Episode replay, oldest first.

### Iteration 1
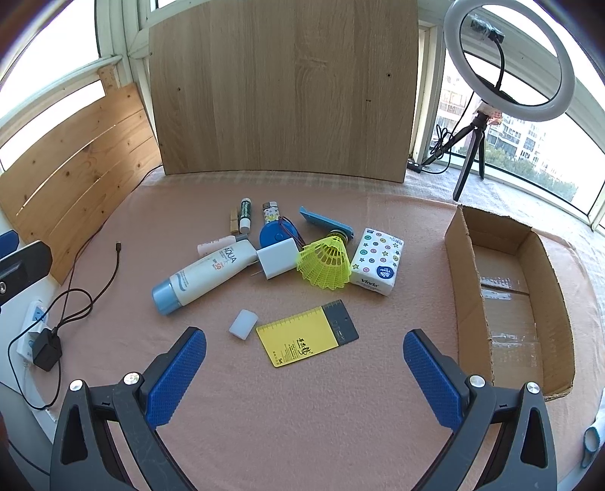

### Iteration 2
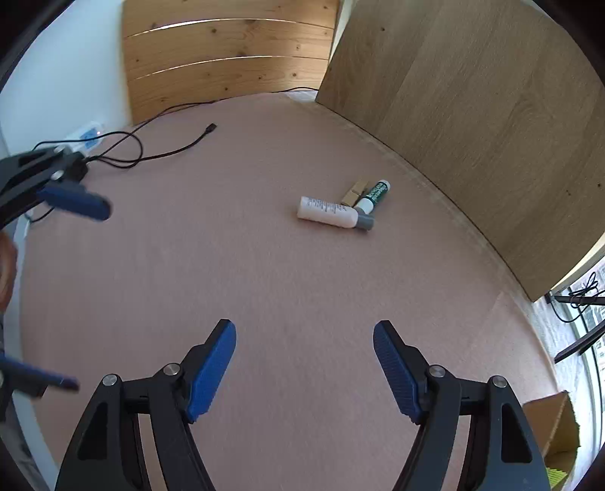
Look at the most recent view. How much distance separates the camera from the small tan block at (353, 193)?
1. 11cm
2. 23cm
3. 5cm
2.
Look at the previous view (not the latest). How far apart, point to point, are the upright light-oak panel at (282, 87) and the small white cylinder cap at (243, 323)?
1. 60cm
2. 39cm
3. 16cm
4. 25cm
2.

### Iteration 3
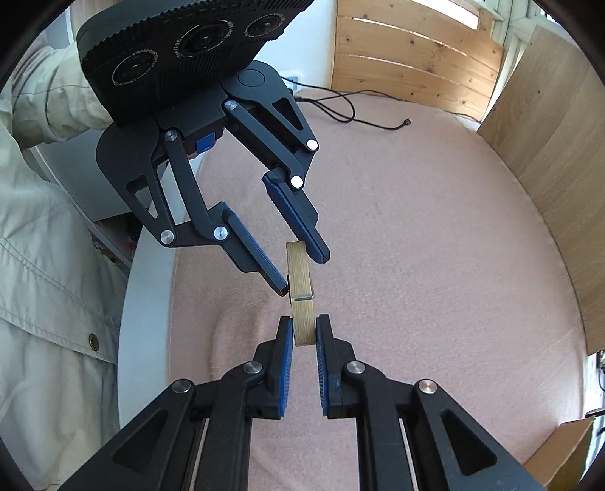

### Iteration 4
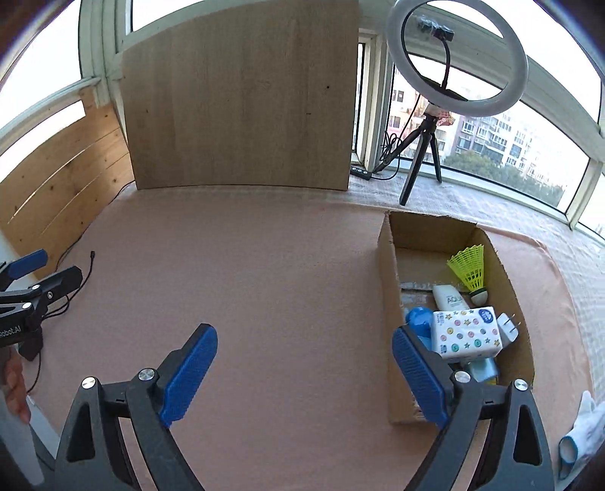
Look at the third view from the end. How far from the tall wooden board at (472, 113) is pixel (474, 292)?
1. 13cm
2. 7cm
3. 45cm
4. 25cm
4.
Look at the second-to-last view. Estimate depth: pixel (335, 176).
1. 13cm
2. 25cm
2.
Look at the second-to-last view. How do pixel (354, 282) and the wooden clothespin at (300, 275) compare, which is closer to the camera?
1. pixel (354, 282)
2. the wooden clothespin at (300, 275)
2.
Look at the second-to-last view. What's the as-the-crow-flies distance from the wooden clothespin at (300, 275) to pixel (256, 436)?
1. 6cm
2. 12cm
2.
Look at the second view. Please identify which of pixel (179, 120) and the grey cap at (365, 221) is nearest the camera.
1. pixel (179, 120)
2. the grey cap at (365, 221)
2.
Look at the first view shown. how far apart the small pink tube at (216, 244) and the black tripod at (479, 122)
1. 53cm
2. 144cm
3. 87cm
1.
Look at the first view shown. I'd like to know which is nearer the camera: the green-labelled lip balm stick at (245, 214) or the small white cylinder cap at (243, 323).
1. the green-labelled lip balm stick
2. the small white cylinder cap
2.
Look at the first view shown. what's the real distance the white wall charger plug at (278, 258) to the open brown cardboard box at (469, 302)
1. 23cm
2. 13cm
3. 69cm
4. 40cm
1.
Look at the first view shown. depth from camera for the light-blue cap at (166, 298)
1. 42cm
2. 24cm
2.
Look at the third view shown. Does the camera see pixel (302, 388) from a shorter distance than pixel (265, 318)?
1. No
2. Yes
2.
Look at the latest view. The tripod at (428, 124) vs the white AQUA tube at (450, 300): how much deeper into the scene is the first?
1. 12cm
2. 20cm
1.
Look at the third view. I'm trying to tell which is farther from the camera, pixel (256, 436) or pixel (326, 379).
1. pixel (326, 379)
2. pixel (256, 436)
2.
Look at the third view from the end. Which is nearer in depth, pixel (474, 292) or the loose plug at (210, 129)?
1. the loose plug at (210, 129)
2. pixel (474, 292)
2.
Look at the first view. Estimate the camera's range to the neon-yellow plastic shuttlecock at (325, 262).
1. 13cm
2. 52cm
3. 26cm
3.
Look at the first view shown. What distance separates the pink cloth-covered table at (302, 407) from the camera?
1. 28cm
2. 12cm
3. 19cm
3.
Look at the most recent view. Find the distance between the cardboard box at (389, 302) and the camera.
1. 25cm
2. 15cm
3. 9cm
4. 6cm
1.
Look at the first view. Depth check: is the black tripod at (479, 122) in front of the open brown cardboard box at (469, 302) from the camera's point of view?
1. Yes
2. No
2.
